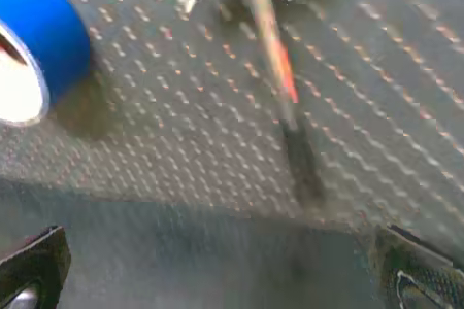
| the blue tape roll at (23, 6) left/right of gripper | left |
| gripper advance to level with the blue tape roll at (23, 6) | 12.9 centimeters |
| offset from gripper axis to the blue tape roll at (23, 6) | left 11.6 centimeters, up 4.3 centimeters |
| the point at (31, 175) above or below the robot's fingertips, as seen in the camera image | above |
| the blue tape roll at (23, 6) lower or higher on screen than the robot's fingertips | higher |
